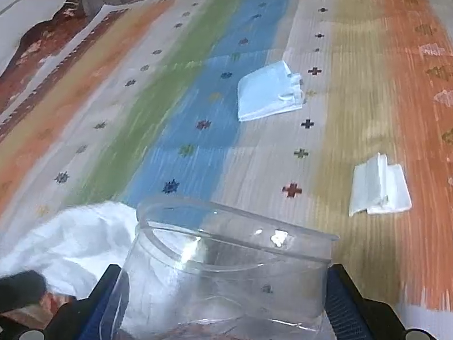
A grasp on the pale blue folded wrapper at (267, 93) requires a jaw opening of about 9.2 centimeters.
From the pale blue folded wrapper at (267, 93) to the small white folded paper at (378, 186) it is 21.5 centimeters.
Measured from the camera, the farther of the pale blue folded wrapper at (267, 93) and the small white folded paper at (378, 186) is the pale blue folded wrapper.
